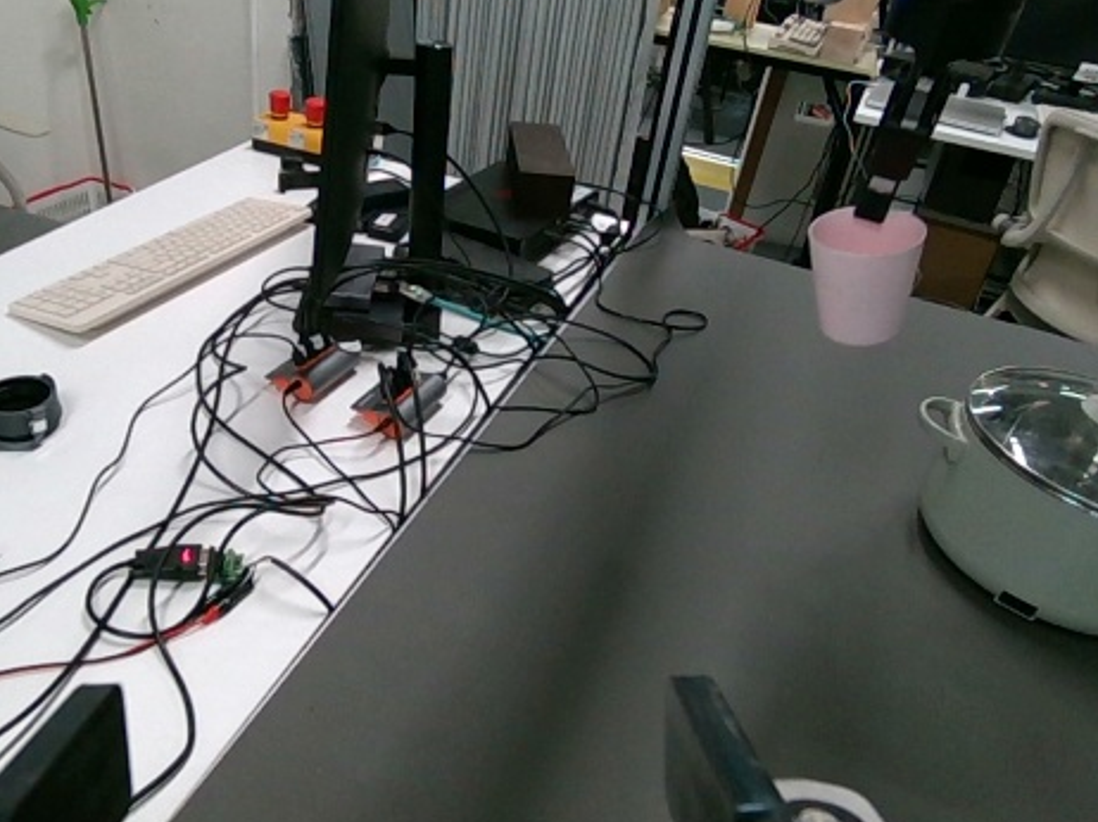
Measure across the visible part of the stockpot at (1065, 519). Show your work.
Physical size ≈ 23.5 cm
Endpoints: (1065, 374), (1065, 626)
Size in pixels = 626 − 374 = 252 px
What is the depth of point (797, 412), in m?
1.058
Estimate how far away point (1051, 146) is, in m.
1.910
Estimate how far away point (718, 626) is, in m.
0.775
